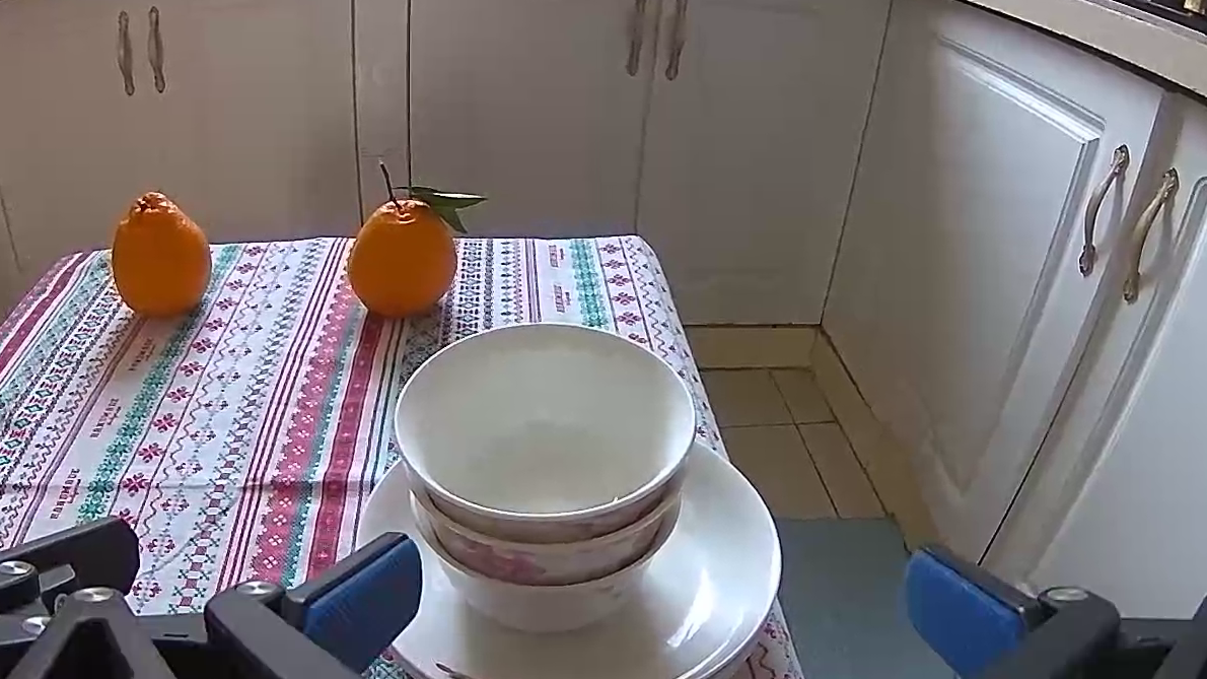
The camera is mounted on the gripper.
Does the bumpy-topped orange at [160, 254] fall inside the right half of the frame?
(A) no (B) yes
A
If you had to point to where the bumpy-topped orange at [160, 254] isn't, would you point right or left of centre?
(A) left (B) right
B
